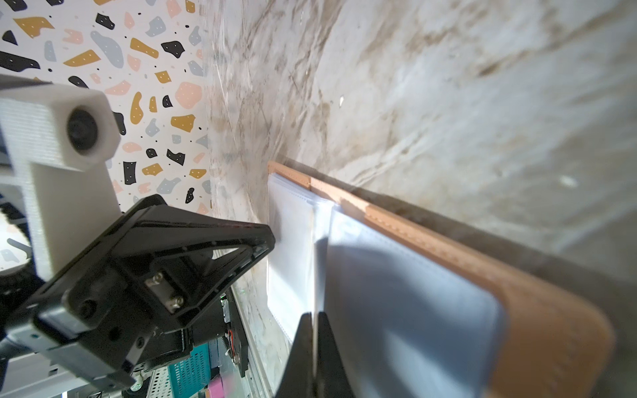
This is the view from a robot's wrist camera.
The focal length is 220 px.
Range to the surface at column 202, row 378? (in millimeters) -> Estimated at 752 mm.
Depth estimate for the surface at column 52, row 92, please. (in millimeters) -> It's about 93 mm away.
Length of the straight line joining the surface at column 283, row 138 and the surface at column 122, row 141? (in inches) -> About 22.0 in apart.
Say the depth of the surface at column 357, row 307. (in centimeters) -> It's 8.7 cm away.
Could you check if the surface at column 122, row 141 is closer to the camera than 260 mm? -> nope
